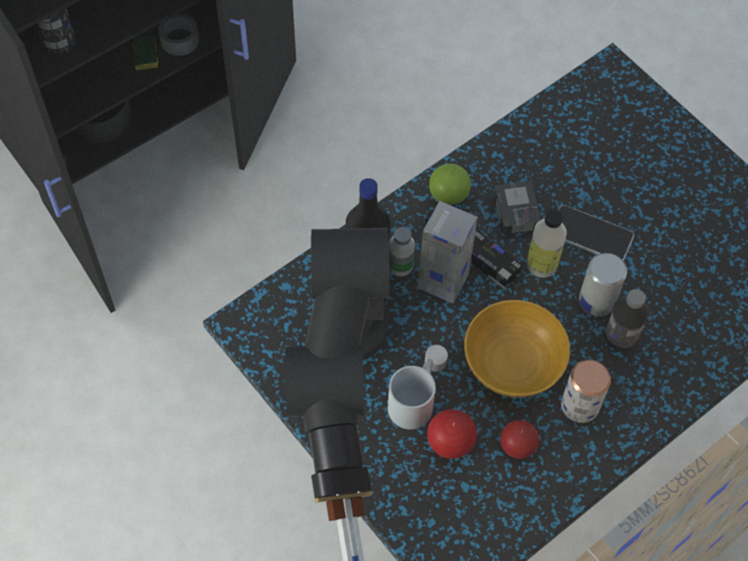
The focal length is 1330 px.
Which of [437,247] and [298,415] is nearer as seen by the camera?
[298,415]

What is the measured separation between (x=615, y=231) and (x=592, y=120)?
254 mm

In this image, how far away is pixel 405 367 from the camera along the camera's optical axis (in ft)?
7.308

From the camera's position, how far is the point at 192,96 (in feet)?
11.897

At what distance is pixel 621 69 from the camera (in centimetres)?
264.3

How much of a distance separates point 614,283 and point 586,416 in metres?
0.233

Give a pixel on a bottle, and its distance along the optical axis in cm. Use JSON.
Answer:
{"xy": [402, 252], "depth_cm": 234.3}

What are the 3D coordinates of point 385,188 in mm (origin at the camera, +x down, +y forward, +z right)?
(-241, 3507, 30)

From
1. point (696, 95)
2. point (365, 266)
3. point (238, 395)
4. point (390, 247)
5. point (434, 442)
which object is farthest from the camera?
point (696, 95)

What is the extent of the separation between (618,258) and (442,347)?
340 millimetres

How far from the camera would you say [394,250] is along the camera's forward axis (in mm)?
2347

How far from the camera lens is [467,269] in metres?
2.385

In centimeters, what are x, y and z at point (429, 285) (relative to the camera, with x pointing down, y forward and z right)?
(0.8, 237.2, 9.9)

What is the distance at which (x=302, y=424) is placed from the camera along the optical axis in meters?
2.275

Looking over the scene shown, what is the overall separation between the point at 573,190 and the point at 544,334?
0.322 m

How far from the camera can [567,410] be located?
2266mm

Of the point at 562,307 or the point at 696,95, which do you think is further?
the point at 696,95

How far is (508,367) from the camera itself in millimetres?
2326
